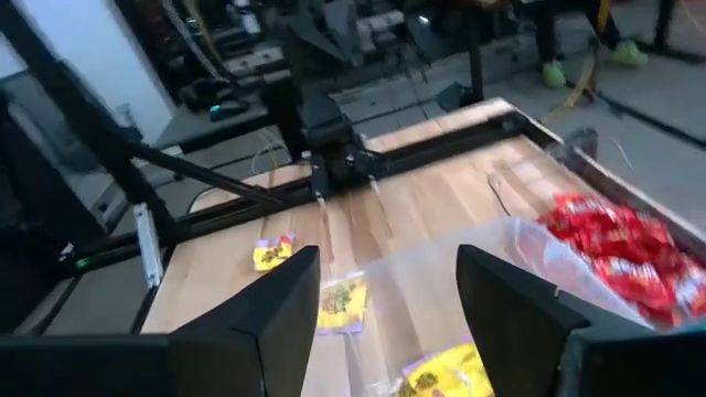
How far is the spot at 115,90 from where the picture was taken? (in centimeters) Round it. 293 centimeters
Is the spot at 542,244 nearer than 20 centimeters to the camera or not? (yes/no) No
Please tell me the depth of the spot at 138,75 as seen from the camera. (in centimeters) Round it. 303 centimeters
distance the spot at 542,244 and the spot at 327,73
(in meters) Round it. 0.23 meters
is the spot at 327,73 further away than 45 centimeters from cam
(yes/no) No
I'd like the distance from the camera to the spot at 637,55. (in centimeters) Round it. 245 centimeters
